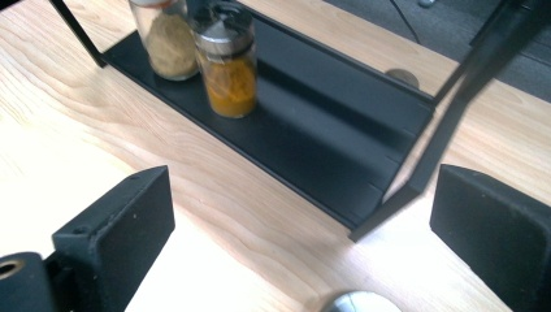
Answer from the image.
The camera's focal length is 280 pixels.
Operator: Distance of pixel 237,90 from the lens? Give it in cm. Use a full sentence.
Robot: The camera sees pixel 237,90 at a depth of 31.2 centimeters.
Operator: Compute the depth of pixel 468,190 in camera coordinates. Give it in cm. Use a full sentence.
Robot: Relative to the camera, pixel 468,190 sits at a depth of 7.7 centimeters.
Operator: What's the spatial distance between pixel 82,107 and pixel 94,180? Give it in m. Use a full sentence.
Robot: As the crow flies, pixel 82,107 to pixel 94,180 is 0.106 meters.
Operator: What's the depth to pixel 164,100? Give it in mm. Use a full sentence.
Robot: The camera sees pixel 164,100 at a depth of 353 millimeters.
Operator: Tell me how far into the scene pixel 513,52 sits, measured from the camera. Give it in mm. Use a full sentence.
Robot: Measured from the camera, pixel 513,52 is 161 millimeters away.
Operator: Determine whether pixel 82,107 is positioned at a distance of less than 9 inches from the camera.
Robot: no
